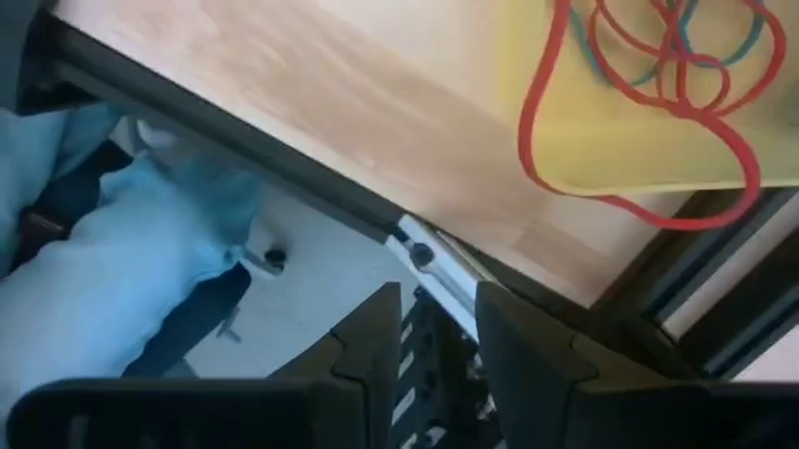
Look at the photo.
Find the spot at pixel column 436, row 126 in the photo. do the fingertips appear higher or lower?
lower
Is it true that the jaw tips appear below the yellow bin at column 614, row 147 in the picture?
yes
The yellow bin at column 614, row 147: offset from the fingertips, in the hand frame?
right: 82 mm, up: 26 mm, forward: 80 mm
